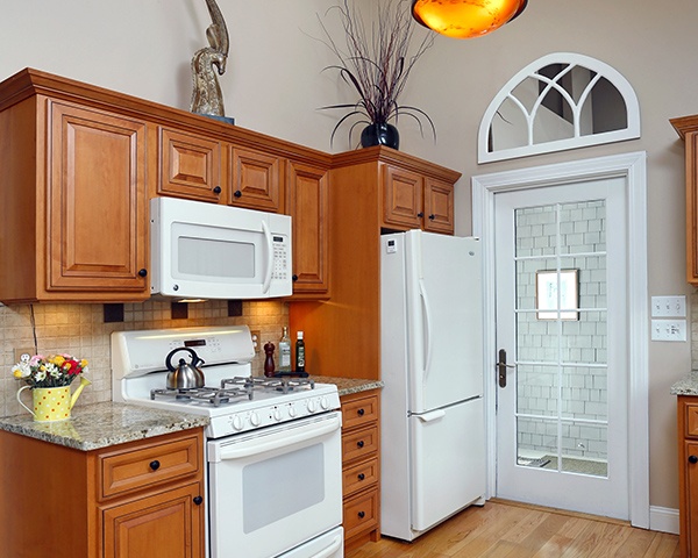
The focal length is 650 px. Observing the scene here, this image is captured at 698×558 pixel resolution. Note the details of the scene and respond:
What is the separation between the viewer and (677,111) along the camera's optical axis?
11.3 ft

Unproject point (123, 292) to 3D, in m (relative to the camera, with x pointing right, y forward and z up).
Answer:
(-0.88, 2.55, -0.05)

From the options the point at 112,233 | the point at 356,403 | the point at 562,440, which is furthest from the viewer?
the point at 562,440

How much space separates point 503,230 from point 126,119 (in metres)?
2.39

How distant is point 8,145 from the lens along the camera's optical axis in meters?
2.45

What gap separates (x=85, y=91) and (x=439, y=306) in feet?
6.53

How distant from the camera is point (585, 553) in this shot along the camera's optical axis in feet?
10.5

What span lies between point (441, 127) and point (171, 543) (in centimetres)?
297

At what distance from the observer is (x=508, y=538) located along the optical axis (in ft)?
11.2

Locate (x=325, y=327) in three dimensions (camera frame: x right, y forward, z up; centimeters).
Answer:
(-13, 361, -27)

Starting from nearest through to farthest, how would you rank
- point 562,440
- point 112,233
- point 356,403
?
point 112,233
point 356,403
point 562,440

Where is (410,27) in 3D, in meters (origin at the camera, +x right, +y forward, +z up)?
(0.41, 4.37, 1.69)

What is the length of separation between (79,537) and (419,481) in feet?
5.71

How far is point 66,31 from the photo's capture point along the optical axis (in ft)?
9.04

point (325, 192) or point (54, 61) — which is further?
point (325, 192)

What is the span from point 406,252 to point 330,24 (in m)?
1.81

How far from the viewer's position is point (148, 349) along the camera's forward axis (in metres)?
2.86

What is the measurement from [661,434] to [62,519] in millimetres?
2916

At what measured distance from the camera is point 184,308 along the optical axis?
3.18 meters

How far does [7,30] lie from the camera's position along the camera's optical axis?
254 centimetres

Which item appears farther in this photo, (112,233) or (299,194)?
(299,194)

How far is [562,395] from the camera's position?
3.85 m

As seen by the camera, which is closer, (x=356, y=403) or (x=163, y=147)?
(x=163, y=147)
